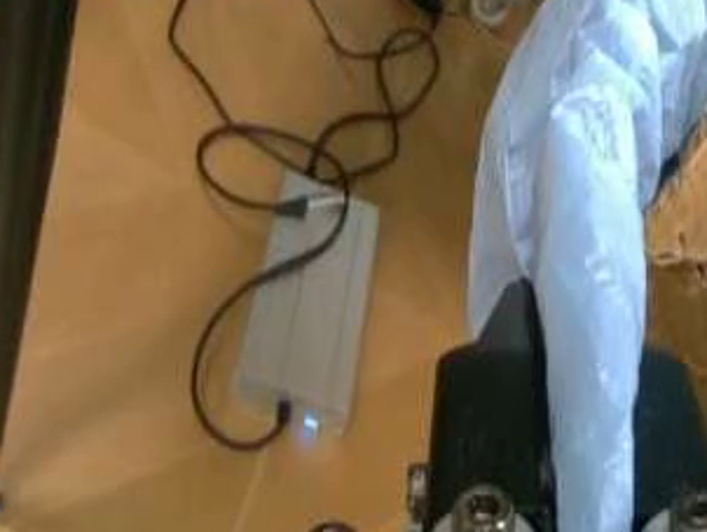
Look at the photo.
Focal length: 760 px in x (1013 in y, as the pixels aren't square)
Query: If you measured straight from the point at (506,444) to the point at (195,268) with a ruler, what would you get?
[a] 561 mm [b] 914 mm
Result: [b] 914 mm
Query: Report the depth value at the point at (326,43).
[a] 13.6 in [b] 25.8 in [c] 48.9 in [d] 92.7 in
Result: [c] 48.9 in
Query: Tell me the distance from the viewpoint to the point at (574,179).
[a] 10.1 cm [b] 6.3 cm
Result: [a] 10.1 cm
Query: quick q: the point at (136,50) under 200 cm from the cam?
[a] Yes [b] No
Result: [a] Yes
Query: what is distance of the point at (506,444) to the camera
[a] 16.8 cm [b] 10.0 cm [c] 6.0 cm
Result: [b] 10.0 cm
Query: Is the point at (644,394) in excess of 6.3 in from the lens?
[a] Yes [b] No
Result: [b] No
